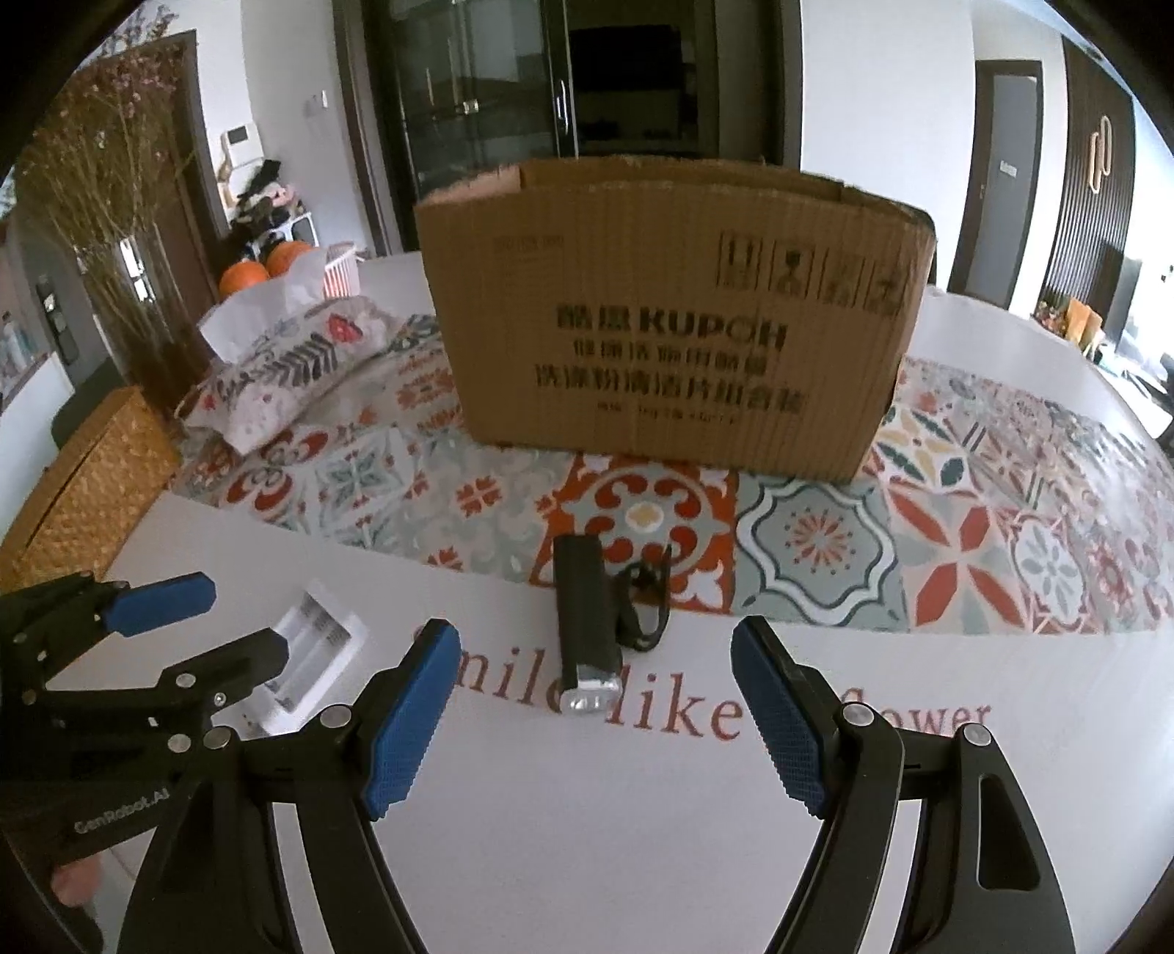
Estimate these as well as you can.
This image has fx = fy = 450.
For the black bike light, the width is 2.1 cm.
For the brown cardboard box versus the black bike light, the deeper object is the brown cardboard box.
